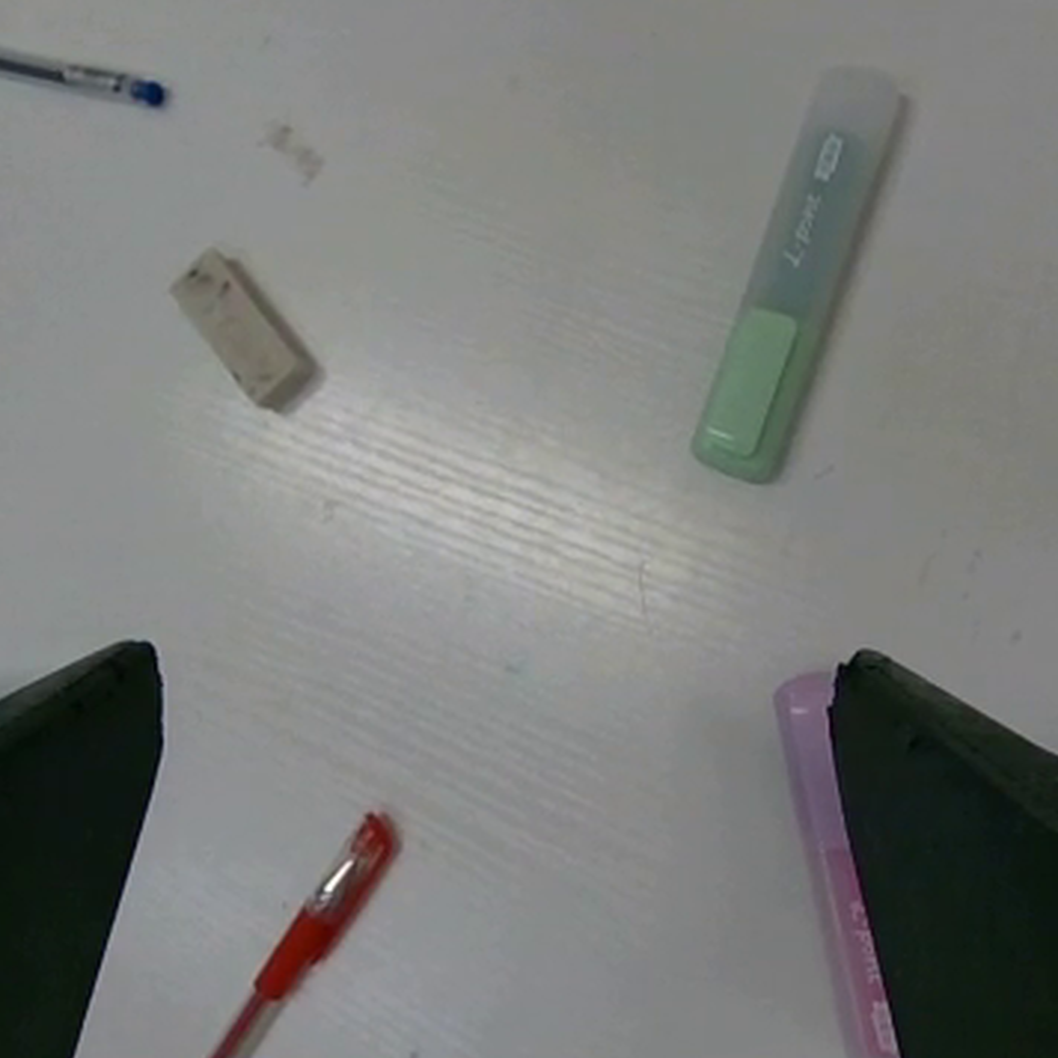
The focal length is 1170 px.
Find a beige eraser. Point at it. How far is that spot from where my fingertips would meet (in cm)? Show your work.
Where the fingertips would meet: pixel (491, 674), depth ≈ 14.9 cm
Beige eraser: pixel (242, 328), depth ≈ 37.5 cm
Ahead = object depth - fingertip depth = 37.5 - 14.9 = 22.6 cm
Right of the fingertips ≈ -8.9 cm
Down from the fingertips ≈ -8.2 cm
Total distance = √(ahead² + right² + down²) = √(22.6² + (-8.9)² + (-8.2)²) = 25.6 cm
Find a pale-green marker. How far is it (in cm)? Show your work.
Location: (797, 271)
Edges: (731, 473), (871, 72)
Apparent size = √((871 - 731)² + (473 - 72)²) = 425 px
True size ≈ 12.0 cm
Distance = focal length · true size / apparent size = 1170 · 12.0 / 425 = 33.0 cm
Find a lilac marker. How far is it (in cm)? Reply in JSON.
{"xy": [839, 925], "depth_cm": 30.5}
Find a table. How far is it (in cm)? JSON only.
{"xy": [497, 949], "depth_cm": 34.1}
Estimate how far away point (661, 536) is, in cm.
33.8
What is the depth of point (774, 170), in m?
0.339
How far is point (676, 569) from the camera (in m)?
0.336
